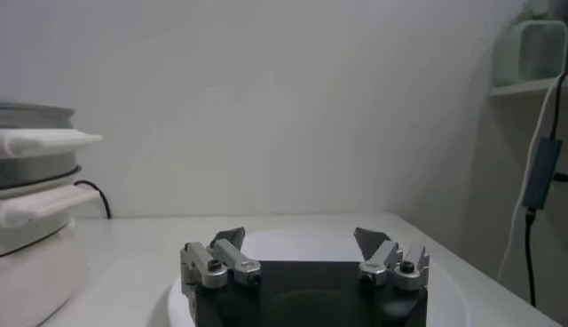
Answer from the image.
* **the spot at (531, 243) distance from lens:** 71.0 cm
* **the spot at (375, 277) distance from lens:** 13.7 cm
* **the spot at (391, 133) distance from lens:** 65.0 cm
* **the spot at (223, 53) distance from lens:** 58.7 cm
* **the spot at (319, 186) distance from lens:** 65.2 cm
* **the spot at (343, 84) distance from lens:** 62.1 cm
